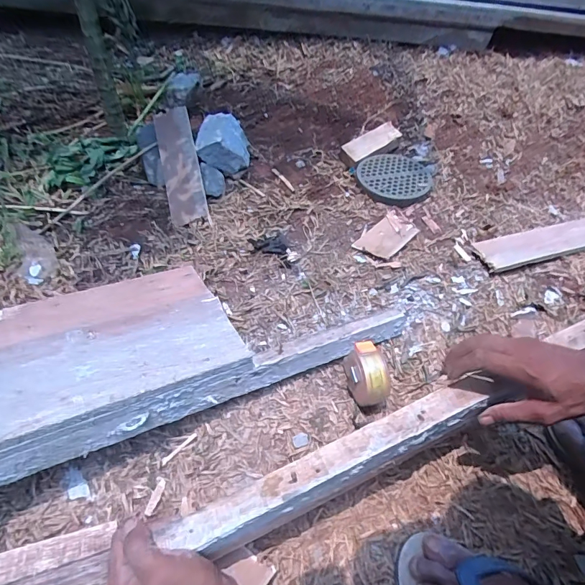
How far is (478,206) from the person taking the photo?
0.872 metres

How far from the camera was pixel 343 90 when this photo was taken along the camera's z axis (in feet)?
3.661

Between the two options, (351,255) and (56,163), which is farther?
(56,163)

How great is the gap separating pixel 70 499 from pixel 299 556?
0.919 feet

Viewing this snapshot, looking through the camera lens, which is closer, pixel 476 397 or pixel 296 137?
pixel 476 397

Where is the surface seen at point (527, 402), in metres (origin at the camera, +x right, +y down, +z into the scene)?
(0.240, 0.113, 0.415)

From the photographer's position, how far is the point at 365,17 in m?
1.210

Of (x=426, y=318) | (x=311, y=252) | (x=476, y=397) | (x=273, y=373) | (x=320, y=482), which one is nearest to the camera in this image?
(x=320, y=482)

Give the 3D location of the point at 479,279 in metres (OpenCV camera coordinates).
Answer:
(0.339, -0.023, 0.736)

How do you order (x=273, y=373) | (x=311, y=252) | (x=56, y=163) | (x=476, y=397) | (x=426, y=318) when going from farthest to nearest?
(x=56, y=163) > (x=311, y=252) > (x=426, y=318) > (x=273, y=373) > (x=476, y=397)

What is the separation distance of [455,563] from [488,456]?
15.3 centimetres

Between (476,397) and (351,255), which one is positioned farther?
(351,255)

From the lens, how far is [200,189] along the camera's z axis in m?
0.822

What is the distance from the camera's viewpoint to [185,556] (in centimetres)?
33.4

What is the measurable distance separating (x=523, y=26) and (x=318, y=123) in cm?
77.0

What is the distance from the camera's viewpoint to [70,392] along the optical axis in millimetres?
458

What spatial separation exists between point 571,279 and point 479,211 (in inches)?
8.74

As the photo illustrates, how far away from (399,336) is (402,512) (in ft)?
0.833

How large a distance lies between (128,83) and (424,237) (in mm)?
915

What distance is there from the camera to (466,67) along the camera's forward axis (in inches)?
47.35

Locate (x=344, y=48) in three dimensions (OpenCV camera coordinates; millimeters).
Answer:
(155, -726, 1209)

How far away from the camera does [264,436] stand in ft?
1.744

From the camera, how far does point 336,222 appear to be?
32.11 inches
